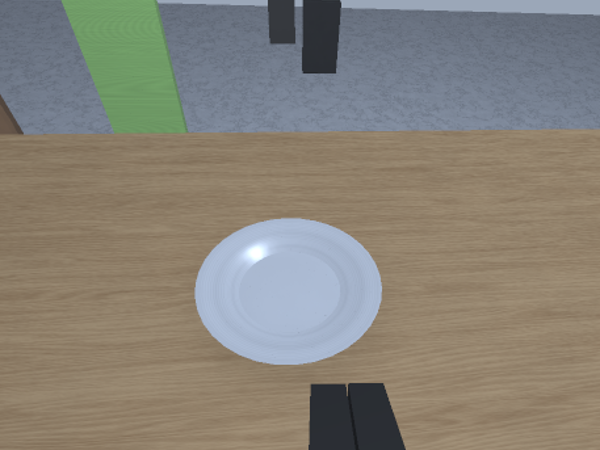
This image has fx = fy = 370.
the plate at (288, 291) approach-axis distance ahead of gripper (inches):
7.6
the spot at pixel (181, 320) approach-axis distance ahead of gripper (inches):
6.7
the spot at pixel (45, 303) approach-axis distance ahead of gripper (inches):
7.0
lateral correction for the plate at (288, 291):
left
